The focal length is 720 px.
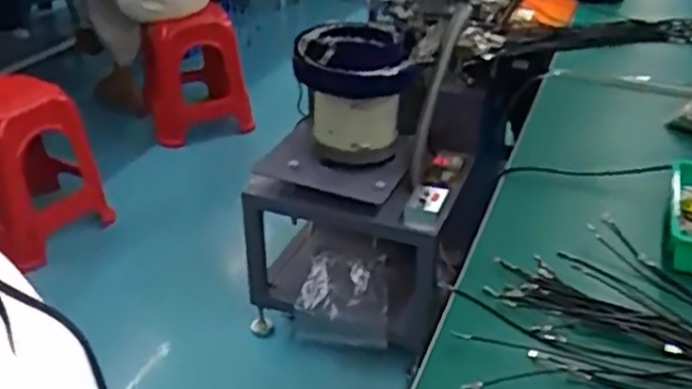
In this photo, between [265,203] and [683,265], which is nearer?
[683,265]

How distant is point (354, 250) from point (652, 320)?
1.09m

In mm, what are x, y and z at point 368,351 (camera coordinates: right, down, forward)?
(54, 383, 1755)

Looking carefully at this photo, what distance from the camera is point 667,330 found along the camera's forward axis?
86.1 centimetres

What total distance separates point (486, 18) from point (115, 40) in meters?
1.55

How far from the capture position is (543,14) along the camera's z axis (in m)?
1.80

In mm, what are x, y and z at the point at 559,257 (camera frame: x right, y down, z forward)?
(303, 89, 1021)

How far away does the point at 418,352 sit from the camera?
183.7 centimetres

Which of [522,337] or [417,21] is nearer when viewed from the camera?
[522,337]

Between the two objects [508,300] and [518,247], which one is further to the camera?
[518,247]

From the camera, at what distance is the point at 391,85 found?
148.7cm

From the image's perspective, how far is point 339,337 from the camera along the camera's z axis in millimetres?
1745

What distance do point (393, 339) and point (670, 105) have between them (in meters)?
0.87

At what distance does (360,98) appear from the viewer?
1525 mm

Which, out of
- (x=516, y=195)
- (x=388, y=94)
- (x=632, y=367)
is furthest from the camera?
(x=388, y=94)

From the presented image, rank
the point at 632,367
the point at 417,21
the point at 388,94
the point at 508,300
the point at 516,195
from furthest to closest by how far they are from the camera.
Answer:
1. the point at 417,21
2. the point at 388,94
3. the point at 516,195
4. the point at 508,300
5. the point at 632,367

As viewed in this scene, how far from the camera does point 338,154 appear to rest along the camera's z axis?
5.276 feet

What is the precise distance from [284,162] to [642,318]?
0.97 m

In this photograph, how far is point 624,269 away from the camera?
3.236ft

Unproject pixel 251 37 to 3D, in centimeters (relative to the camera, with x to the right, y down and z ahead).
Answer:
(-38.2, -63.2, 290.0)

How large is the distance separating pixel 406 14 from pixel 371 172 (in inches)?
17.63

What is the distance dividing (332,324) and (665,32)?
1013 mm

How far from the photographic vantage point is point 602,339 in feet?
2.86
